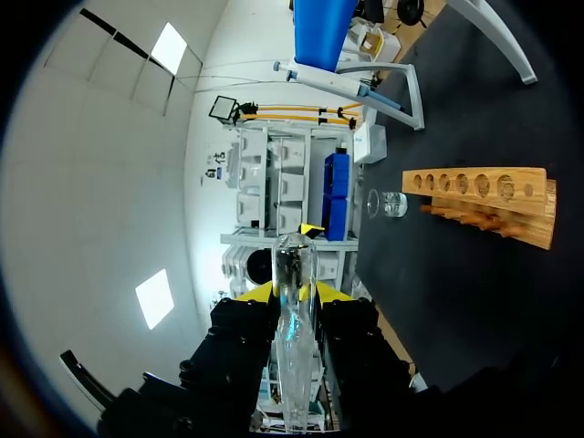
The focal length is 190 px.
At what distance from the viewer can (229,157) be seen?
231.7cm

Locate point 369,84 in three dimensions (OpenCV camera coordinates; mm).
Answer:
(1004, -1768, 2075)

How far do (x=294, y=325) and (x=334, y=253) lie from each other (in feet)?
6.819

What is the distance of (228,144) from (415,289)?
2520 millimetres

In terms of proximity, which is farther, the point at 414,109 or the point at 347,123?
the point at 347,123

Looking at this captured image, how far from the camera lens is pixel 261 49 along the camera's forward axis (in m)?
2.098

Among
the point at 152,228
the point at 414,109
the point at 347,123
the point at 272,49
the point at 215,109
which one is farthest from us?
the point at 272,49

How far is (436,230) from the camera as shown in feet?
0.925

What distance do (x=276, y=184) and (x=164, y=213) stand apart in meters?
1.465

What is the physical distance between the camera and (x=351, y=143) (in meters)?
1.739

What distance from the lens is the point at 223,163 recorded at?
2346 millimetres

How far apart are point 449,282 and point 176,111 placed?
2.869 metres

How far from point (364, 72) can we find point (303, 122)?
151.0cm

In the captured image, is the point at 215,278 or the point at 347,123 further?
the point at 215,278

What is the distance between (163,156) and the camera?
1859mm

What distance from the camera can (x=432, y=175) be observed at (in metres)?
0.195

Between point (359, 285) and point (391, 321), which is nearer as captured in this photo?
point (391, 321)

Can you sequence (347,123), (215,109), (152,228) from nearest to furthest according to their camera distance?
(215,109), (347,123), (152,228)

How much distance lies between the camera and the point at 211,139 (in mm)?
2303

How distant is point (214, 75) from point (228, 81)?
31.7cm

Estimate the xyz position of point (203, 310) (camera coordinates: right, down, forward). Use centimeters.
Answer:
(-155.5, 164.9, 268.6)

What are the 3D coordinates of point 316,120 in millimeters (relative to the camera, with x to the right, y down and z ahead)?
(186, -848, 1624)

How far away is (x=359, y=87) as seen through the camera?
0.247 meters
